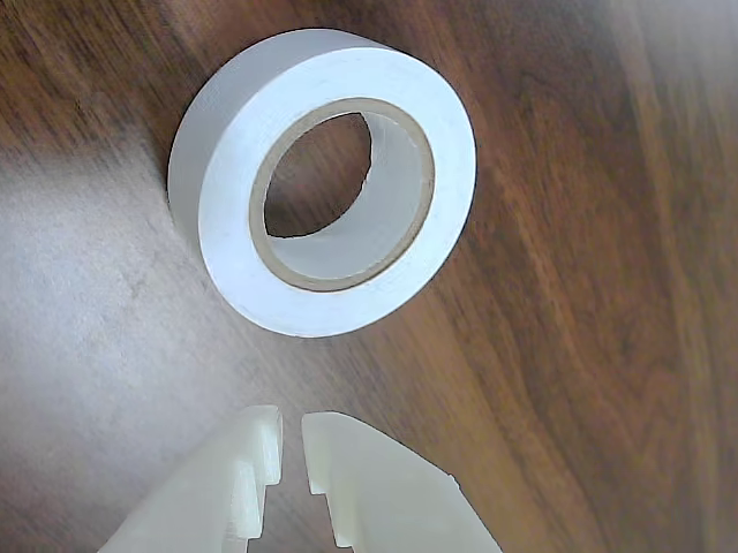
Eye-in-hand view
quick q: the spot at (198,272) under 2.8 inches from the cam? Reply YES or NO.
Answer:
NO
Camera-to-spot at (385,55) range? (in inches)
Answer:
Close to 4.5 inches.
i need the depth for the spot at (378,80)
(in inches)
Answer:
I'd estimate 4.6 inches.
